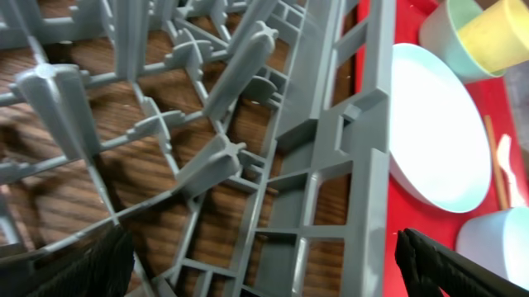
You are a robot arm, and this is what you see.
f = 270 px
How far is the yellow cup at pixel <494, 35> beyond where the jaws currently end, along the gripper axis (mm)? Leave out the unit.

238

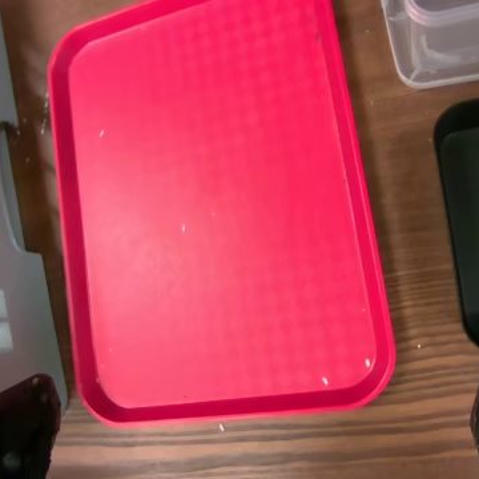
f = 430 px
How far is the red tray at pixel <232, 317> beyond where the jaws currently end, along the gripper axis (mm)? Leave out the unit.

258

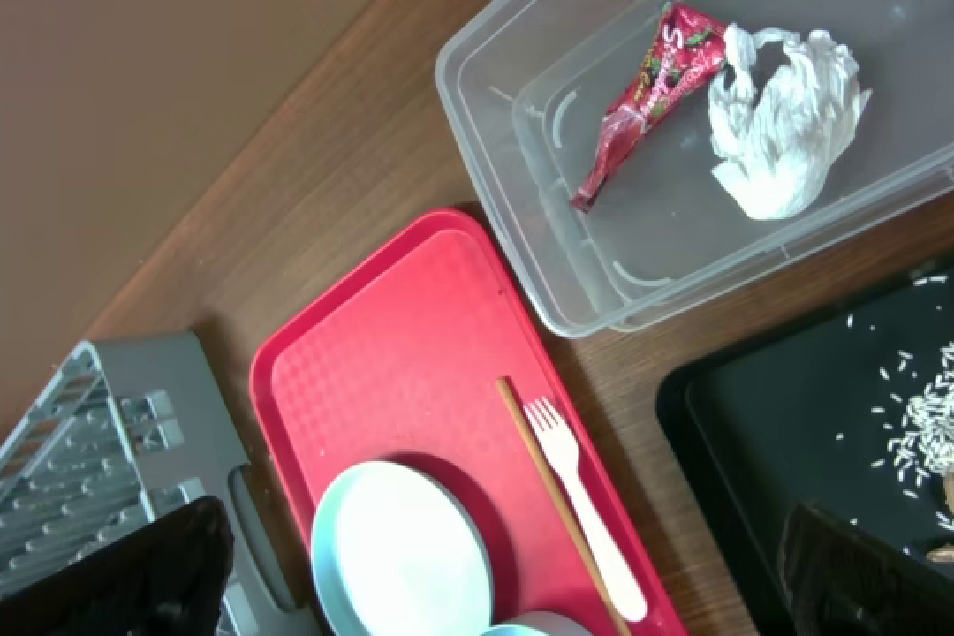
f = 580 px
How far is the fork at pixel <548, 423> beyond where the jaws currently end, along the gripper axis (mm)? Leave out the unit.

267

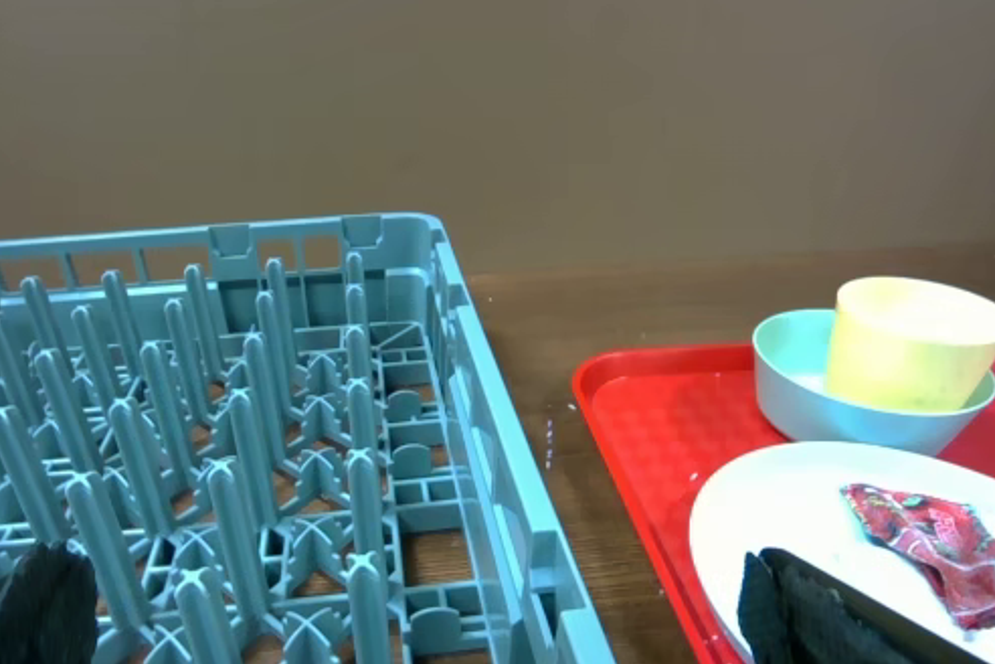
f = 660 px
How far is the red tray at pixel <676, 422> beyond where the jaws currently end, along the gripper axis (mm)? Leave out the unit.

276

